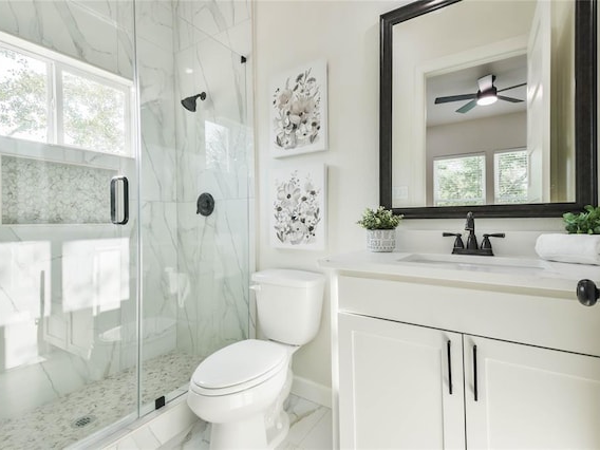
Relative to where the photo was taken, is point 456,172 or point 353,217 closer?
point 456,172

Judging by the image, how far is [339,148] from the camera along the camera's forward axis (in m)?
1.60

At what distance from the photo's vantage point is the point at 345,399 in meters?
1.10

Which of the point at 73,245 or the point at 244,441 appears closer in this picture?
the point at 244,441

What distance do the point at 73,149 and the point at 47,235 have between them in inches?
19.9

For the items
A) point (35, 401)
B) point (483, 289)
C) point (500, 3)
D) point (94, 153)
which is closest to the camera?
point (483, 289)

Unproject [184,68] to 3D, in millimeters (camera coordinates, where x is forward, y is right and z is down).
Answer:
(2092, -806, -1096)

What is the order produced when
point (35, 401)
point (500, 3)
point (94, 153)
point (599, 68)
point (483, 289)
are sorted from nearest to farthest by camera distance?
1. point (483, 289)
2. point (599, 68)
3. point (500, 3)
4. point (35, 401)
5. point (94, 153)

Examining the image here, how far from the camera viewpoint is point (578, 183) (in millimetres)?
1048

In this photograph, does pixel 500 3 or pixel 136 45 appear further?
pixel 136 45

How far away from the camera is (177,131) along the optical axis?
205cm

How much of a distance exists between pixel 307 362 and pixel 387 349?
87cm

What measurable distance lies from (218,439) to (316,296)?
0.74 m

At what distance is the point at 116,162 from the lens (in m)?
1.90

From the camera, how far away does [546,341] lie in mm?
764

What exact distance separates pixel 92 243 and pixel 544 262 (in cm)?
223

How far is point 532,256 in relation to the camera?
1140 millimetres

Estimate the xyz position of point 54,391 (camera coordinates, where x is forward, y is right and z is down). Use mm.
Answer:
(1612, -1307, 886)

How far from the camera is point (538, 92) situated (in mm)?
1129

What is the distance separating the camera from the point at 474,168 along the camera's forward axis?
1.26 m

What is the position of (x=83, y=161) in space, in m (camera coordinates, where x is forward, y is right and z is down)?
(1.79, -1.28, -0.38)

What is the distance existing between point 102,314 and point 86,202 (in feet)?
2.21

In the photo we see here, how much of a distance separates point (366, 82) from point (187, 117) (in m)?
1.24
